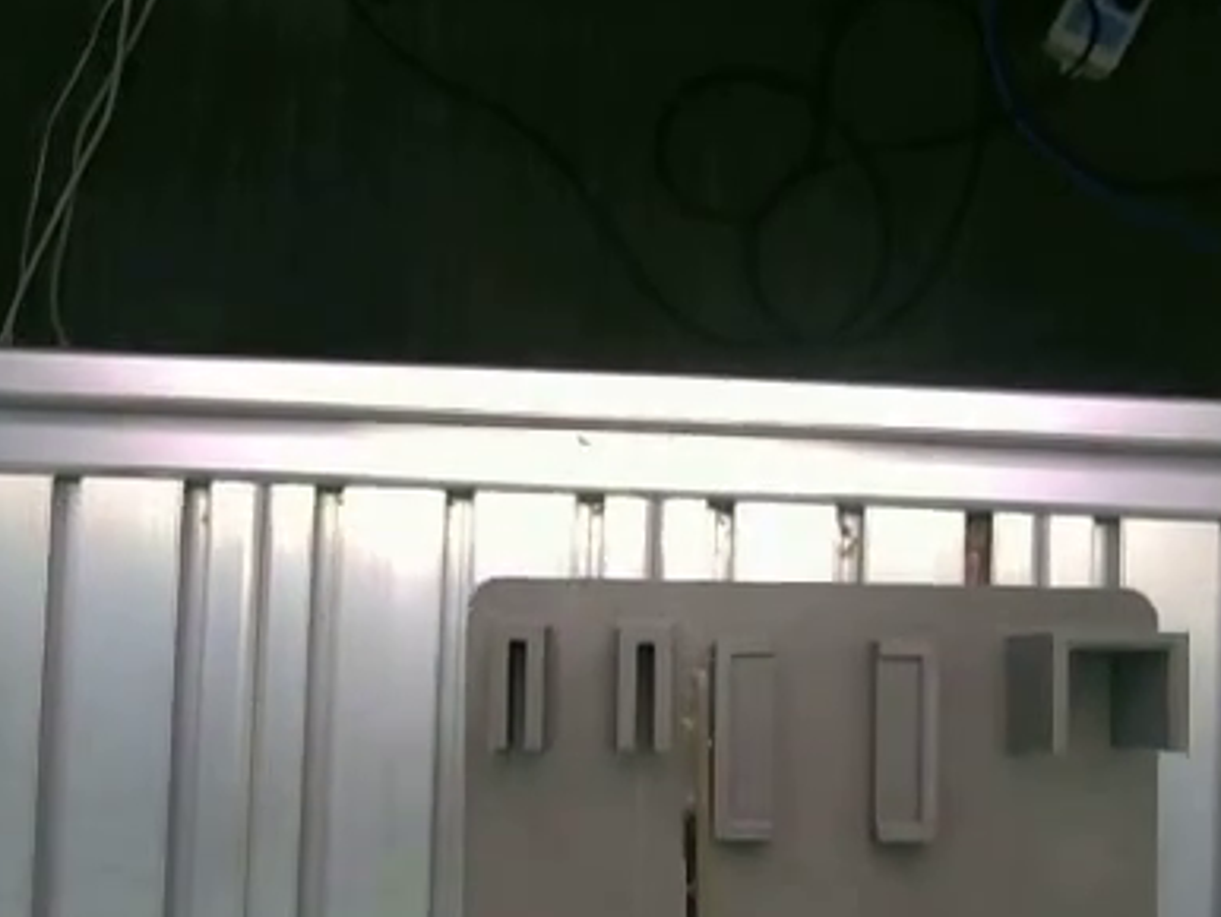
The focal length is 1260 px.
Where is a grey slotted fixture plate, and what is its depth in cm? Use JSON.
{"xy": [928, 861], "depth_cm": 37.3}
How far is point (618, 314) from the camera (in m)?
1.22
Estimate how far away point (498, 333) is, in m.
1.22
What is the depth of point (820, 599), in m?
0.38
